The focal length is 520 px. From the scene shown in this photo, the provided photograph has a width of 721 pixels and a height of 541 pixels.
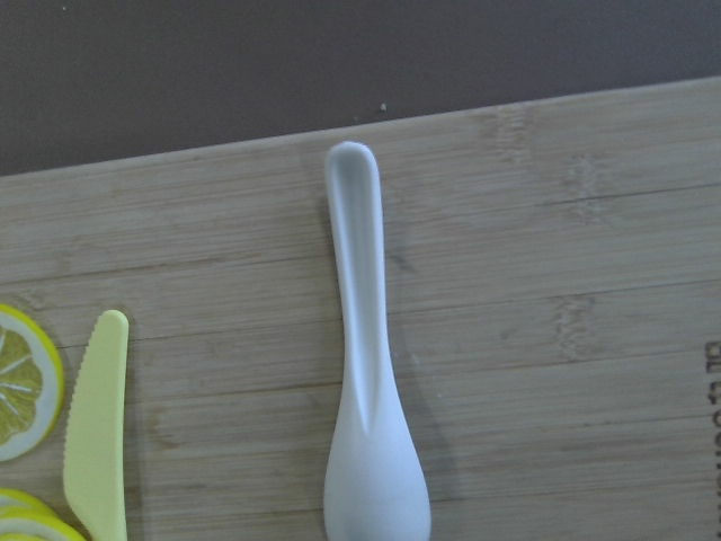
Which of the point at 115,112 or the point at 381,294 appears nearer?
the point at 381,294

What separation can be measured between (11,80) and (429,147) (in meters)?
0.16

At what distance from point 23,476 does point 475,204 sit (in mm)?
194

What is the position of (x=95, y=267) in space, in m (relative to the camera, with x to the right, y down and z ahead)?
(-0.096, -0.002, 0.189)

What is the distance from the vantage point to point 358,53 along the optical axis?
192 mm

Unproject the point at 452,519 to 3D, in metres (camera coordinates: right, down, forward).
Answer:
(0.033, 0.088, 0.188)

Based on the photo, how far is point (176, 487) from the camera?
0.636ft

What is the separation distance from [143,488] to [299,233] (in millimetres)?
112

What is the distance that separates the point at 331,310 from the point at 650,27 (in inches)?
5.84

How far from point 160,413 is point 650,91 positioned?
201 millimetres

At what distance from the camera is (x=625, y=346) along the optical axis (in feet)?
0.58

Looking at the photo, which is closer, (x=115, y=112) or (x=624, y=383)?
(x=624, y=383)

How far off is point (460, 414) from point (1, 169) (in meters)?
0.20

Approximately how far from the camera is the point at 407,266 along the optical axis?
18.1 cm

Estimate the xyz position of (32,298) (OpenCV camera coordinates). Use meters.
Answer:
(-0.120, 0.009, 0.191)

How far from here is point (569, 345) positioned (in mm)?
179

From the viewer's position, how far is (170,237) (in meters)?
0.19

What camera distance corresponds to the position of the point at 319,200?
0.594 ft

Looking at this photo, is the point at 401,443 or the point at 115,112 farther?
the point at 115,112

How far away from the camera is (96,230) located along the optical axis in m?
0.19

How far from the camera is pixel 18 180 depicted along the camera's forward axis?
0.613ft
